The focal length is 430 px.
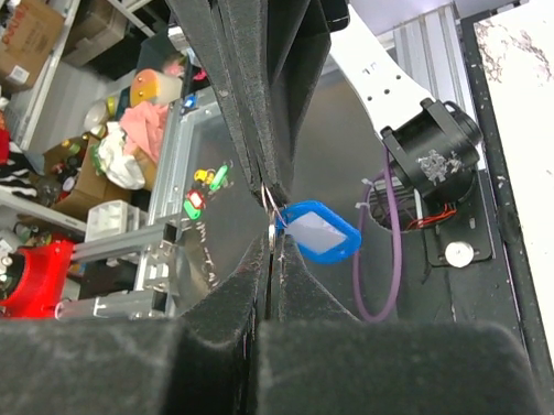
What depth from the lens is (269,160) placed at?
0.437 feet

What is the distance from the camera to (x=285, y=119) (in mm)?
150

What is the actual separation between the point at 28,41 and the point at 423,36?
1.905 m

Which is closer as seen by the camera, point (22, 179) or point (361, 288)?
point (361, 288)

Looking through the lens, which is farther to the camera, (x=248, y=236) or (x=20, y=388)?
(x=248, y=236)

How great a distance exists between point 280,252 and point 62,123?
102.10 inches

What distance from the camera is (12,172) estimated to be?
68.22 inches

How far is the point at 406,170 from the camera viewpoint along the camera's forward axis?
404 mm

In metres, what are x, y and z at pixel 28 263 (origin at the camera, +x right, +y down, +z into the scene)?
(-0.464, 0.104, 0.825)

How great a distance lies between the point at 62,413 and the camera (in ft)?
0.101

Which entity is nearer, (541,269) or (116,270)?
(541,269)

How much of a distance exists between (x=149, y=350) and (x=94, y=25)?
2.673 meters

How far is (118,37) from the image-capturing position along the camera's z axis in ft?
7.850

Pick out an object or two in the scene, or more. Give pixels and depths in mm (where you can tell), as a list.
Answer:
- blue tag (318, 231): 146 mm
- keyring (269, 201)

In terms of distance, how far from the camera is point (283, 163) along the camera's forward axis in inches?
5.50

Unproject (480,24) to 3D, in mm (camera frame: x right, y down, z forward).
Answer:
(285, -255, 577)

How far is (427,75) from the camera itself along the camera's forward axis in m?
0.596

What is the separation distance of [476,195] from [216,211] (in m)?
0.406
